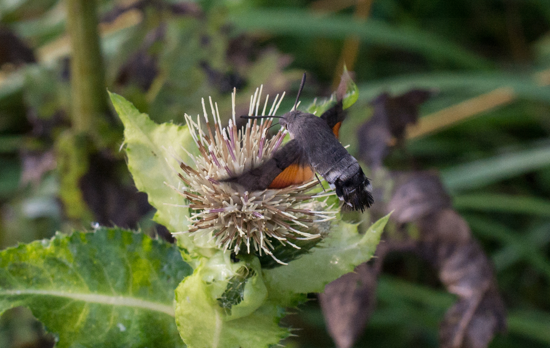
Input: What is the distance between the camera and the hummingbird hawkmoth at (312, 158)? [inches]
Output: Depth: 5.6 in.
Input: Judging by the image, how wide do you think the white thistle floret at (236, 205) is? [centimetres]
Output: Best guess: 3.7 cm.
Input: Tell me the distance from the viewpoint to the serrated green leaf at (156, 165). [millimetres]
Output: Depth: 154 mm.
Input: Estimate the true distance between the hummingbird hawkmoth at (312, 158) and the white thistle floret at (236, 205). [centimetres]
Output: Close to 1.9 cm.
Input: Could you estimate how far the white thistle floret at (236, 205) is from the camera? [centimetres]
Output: The white thistle floret at (236, 205) sits about 14.2 cm away.
